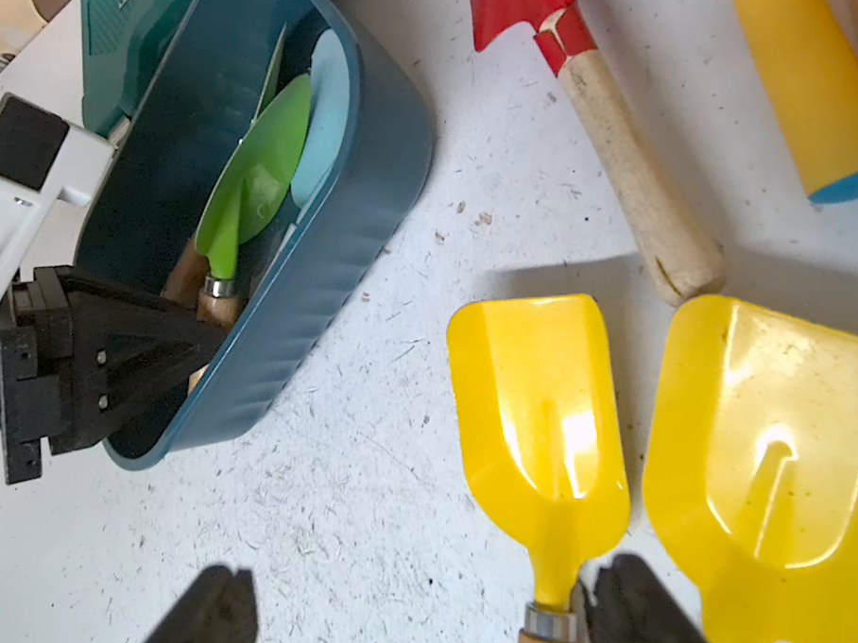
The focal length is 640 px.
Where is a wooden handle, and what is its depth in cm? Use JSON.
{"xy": [679, 250], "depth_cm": 20.1}
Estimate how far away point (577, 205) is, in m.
0.249
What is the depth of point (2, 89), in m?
0.771
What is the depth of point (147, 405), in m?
0.299
